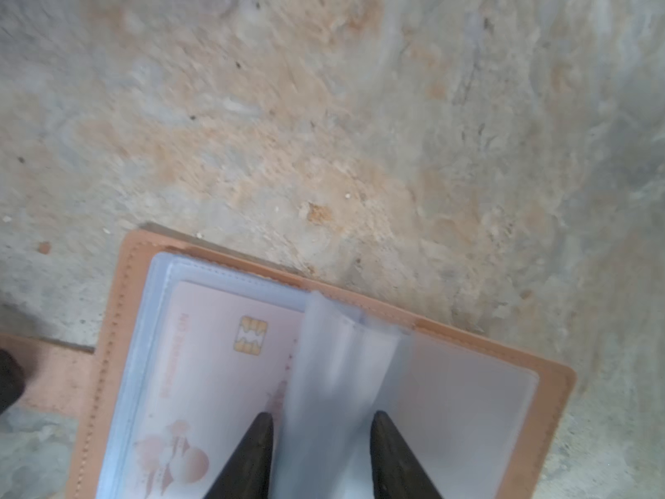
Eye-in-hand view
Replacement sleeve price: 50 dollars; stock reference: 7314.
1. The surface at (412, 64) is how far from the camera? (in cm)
10.4 centimeters
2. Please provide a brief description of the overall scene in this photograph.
An open tan card holder with clear plastic sleeves lies on a mottled grey and beige surface, with a pale card visible in its left side. The two dark tips of a gripper extend into the view from the bottom edge, on either side of a raised plastic sleeve.
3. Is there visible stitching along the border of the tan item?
Yes, a line of stitching is visible along its border.
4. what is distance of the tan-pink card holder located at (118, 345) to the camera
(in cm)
9.0 centimeters
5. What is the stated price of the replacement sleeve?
The stated price of the replacement sleeve is 50 dollars.
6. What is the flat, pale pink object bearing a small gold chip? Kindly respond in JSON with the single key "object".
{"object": "card"}
